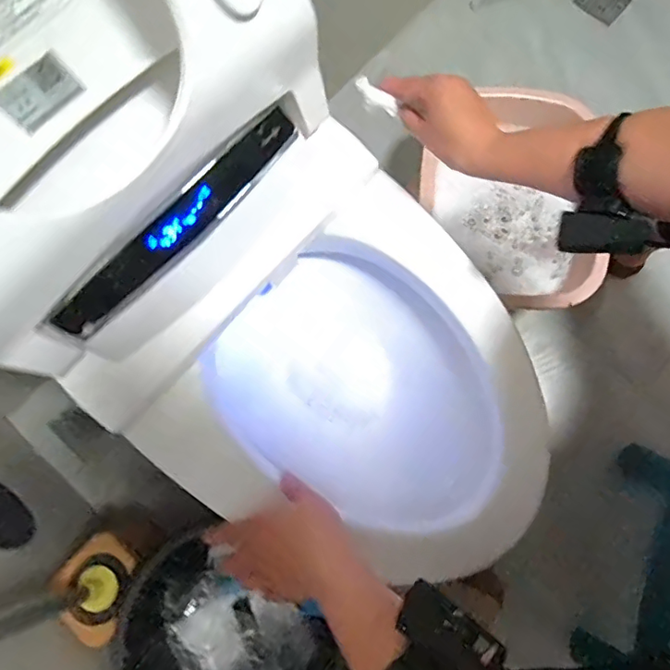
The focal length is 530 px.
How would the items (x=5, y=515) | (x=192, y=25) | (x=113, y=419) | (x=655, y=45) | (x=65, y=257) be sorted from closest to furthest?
(x=192, y=25)
(x=65, y=257)
(x=113, y=419)
(x=5, y=515)
(x=655, y=45)

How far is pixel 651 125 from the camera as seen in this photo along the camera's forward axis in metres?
0.366

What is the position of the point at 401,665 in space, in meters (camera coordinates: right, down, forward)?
(0.046, 0.221, 0.369)

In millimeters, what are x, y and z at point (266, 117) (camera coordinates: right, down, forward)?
(-65, -208, 499)

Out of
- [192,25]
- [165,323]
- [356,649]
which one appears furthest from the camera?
[165,323]

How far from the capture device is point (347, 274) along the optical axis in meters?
0.683

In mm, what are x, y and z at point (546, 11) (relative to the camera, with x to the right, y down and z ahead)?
(445, -681, 1030)

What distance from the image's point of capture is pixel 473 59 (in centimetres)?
107.3

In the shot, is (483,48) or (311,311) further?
(483,48)

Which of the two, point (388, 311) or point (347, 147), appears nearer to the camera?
point (347, 147)

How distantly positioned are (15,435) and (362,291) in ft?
2.208

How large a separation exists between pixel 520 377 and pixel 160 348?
1.302 ft

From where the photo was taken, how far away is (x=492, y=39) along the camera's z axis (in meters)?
1.048

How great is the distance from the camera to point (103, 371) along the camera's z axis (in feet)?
1.828

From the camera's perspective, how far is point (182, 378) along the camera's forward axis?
606 millimetres

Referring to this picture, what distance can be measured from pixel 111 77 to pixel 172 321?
0.264 m

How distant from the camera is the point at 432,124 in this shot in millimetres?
490

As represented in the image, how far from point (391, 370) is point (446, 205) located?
1.081 ft

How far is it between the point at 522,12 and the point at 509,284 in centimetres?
64.8

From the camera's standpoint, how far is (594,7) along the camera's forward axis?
1132mm

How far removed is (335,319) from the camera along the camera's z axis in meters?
0.680

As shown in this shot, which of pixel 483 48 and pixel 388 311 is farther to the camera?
pixel 483 48

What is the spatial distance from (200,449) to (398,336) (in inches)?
10.59
